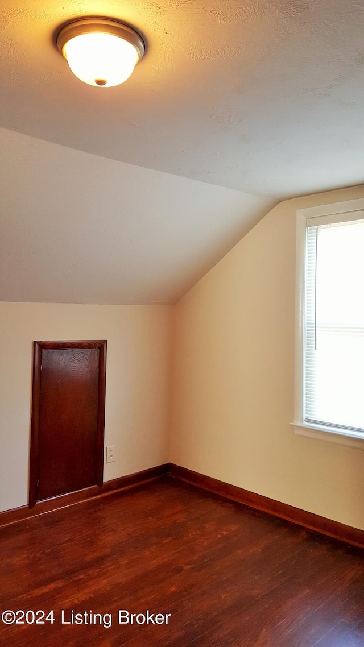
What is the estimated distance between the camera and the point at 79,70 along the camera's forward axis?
1437mm

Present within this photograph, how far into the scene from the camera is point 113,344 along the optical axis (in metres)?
3.66

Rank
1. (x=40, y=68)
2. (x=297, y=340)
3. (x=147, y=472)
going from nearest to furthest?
(x=40, y=68) < (x=297, y=340) < (x=147, y=472)

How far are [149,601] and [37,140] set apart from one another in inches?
88.8

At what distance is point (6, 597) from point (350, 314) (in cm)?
245

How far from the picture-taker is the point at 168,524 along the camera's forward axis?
10.2 ft

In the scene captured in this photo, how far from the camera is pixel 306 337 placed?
3143 mm

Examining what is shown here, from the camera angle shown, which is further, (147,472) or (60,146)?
(147,472)

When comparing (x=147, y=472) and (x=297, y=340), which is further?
(x=147, y=472)

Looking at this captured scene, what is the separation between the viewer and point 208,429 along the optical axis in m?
3.80

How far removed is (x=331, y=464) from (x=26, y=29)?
2.79 m

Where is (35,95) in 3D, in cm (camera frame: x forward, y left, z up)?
(173, 54, 85)

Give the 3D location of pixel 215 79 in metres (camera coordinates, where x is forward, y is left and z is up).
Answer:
(1.59, -0.11, 0.84)

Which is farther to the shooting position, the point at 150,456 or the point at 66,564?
the point at 150,456

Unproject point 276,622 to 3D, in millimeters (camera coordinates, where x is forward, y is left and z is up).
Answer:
(2141, -435, -1376)

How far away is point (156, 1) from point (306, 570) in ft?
8.84

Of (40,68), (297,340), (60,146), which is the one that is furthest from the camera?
(297,340)

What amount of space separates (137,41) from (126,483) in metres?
3.19

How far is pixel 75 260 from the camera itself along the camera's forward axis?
2.97m

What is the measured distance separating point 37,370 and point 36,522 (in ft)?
3.28

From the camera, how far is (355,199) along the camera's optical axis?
9.46 feet

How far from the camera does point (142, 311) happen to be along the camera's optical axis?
3.87 metres

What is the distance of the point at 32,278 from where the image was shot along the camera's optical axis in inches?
115
